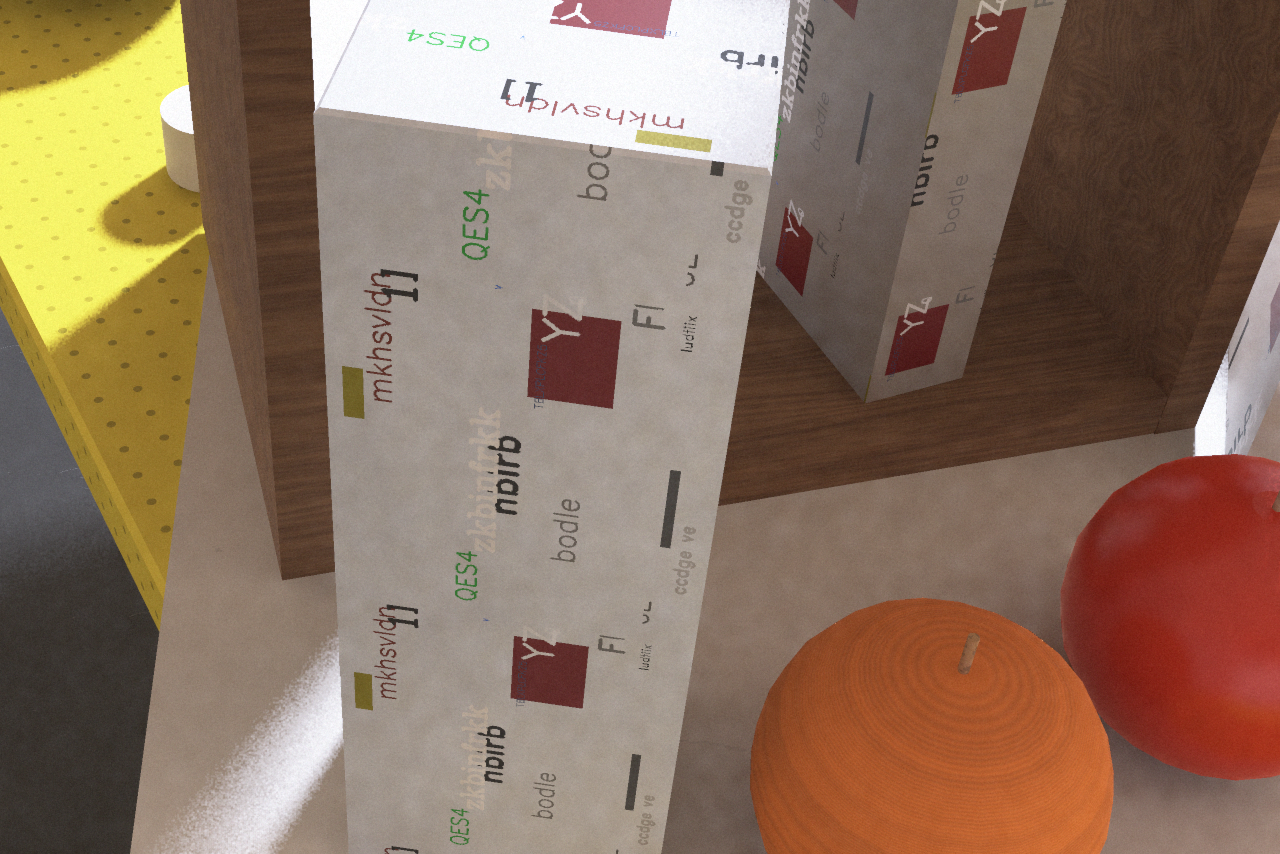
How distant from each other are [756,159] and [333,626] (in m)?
0.23

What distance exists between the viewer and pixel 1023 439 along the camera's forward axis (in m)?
0.51

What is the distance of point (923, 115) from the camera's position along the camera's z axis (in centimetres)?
44.3

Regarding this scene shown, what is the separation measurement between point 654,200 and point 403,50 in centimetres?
4.9

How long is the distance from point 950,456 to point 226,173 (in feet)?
0.72

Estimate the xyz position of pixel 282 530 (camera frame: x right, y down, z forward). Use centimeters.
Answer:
(-9.2, 2.7, 44.3)

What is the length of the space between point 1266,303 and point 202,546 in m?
0.32

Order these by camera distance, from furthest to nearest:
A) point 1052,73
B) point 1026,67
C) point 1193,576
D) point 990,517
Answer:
point 1052,73 → point 990,517 → point 1026,67 → point 1193,576

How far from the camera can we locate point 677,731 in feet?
1.15

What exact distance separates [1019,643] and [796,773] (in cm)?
5.6

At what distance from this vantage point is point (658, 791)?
1.195ft

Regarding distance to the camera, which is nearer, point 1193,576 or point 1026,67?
point 1193,576

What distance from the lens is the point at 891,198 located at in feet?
1.53

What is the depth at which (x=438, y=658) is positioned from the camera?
34.4cm

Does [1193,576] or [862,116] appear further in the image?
[862,116]

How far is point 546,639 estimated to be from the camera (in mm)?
336

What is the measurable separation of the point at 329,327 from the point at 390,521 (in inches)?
1.79

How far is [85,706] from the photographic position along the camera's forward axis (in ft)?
3.98

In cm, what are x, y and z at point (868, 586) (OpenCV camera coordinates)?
(6.2, 4.4, 47.2)

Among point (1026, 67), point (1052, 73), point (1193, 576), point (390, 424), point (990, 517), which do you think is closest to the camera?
point (390, 424)

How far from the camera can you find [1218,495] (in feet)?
1.32

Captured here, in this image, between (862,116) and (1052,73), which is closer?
(862,116)

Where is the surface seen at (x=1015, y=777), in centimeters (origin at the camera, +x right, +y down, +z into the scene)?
(7.5, 7.0, 34.5)
